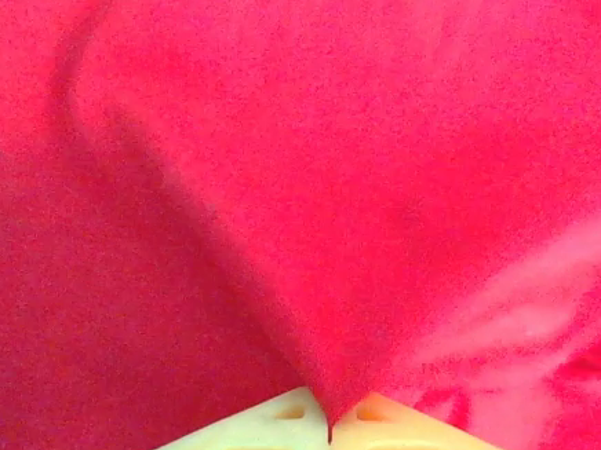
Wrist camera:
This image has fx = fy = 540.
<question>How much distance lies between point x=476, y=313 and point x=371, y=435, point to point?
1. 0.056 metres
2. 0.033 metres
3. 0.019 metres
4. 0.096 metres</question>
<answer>1. 0.056 metres</answer>
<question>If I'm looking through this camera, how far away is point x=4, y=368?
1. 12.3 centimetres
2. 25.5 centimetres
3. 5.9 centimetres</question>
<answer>1. 12.3 centimetres</answer>
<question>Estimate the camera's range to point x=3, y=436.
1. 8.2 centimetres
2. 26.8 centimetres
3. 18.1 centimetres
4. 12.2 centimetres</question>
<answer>4. 12.2 centimetres</answer>
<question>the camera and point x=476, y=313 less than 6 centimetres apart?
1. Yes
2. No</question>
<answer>2. No</answer>
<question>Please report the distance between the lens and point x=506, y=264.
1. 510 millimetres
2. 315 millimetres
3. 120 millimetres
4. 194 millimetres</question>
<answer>3. 120 millimetres</answer>
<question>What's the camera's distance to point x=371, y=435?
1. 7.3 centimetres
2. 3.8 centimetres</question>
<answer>1. 7.3 centimetres</answer>
